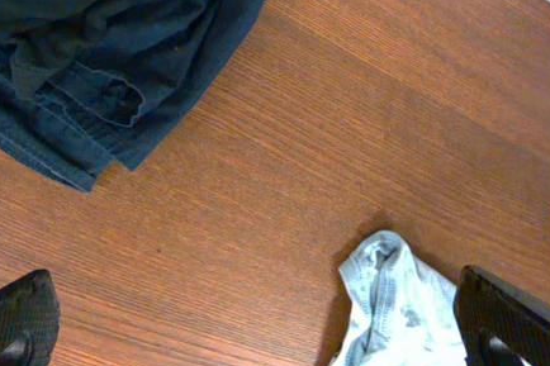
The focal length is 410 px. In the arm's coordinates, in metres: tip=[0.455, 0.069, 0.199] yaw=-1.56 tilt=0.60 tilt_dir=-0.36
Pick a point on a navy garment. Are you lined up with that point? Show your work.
Navy garment: at (44, 18)
Spot straight below the gripper: (187, 219)
Offset right in the picture ≈ -0.090 m
Offset up in the picture ≈ 0.121 m
Picture right, in the arm's axes = (cos(yaw), sin(yaw)) = (cos(-1.56), sin(-1.56)) = (0.011, -1.000)
Picture up, in the arm's axes = (-sin(yaw), cos(yaw)) = (1.000, 0.011)
Move = offset right × picture right + offset up × picture up = -0.090 × (0.011, -1.000) + 0.121 × (1.000, 0.011) = (0.120, 0.091) m
Goal = tip + move = (0.455, 0.069) + (0.120, 0.091) = (0.575, 0.160) m
Distance to move = √(0.120² + 0.091²) = 0.151 m
Lined up (within 0.02 m)? 0.151 ≥ 0.02, so no
